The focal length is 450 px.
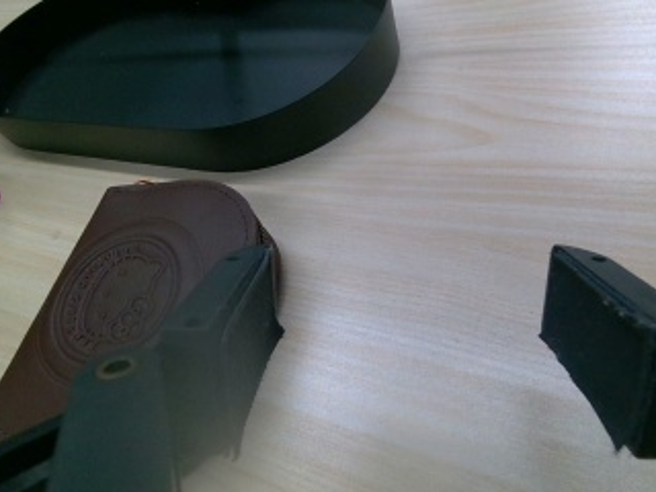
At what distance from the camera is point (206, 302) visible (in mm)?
80

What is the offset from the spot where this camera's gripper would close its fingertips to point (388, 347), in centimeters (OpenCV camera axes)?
(0.2, 2.9, 4.4)

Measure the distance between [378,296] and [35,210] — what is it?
0.21m

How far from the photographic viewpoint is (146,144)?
23.3 cm

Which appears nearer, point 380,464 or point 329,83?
point 380,464

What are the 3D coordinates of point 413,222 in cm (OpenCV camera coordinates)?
(3.5, -1.0, 18.0)

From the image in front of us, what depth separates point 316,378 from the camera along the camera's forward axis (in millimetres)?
158

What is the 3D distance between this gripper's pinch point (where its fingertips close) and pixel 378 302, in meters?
0.06

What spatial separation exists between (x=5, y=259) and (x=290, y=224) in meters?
0.16

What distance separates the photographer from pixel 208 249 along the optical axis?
0.16 meters

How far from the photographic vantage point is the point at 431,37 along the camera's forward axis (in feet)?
0.79

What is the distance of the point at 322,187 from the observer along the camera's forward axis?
20.6cm

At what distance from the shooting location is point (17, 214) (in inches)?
10.43

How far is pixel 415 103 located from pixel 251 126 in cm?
8.1

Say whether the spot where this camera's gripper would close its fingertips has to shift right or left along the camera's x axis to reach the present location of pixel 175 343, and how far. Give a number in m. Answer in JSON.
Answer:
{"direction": "left", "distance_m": 0.043}

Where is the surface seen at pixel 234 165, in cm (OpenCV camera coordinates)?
(-4.5, -4.0, 22.3)

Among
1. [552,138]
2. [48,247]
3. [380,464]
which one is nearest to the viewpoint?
[380,464]

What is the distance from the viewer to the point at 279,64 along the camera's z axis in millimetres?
265

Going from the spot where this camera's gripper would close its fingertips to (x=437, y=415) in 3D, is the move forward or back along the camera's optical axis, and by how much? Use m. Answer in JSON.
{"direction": "forward", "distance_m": 0.027}

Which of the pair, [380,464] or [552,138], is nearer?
[380,464]

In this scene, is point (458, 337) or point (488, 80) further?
point (488, 80)

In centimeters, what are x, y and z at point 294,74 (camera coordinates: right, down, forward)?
(-1.9, -9.7, 25.5)

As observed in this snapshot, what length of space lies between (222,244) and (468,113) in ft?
0.42

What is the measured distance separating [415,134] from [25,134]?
0.759 feet

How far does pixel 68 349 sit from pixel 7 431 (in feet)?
0.10

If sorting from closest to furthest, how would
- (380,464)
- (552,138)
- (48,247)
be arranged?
(380,464)
(552,138)
(48,247)

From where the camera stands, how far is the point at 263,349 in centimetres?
9.6
